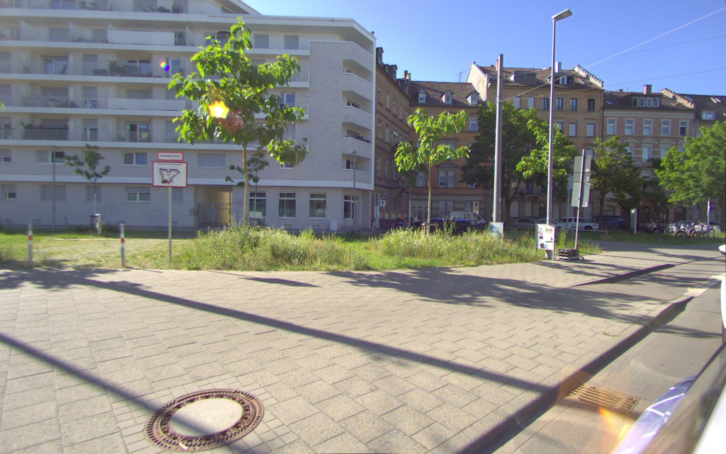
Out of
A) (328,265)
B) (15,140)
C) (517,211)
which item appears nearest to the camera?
(328,265)

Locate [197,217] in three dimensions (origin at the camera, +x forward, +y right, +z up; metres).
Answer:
(35.11, -15.05, 0.48)

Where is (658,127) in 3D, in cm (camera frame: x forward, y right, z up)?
(5105, 4091, 1246)

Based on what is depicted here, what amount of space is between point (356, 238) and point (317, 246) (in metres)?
5.82

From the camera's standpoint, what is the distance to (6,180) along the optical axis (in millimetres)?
33278

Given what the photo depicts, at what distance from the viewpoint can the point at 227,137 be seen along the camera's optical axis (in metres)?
11.3

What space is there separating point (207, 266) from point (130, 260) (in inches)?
81.5

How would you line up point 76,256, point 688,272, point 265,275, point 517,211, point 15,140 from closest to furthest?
point 265,275, point 76,256, point 688,272, point 15,140, point 517,211

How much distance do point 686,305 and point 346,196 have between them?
30.3m

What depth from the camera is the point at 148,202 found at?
3416 centimetres

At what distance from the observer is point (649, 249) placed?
1843 centimetres

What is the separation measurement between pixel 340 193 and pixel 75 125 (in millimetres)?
24128

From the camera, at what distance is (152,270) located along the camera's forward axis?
8046 millimetres

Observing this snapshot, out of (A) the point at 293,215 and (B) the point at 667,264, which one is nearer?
(B) the point at 667,264

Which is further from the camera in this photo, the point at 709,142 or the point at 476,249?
the point at 709,142

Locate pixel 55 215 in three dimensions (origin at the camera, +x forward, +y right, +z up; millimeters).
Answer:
(33950, -27344, 641)

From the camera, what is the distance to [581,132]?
50.5 m

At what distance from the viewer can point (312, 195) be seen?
1370 inches

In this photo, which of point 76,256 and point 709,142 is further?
point 709,142

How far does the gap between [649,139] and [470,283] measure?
191ft

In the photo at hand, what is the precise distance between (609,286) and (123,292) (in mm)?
9795

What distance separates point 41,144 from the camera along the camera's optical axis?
107ft

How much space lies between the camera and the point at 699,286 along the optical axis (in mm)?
9116
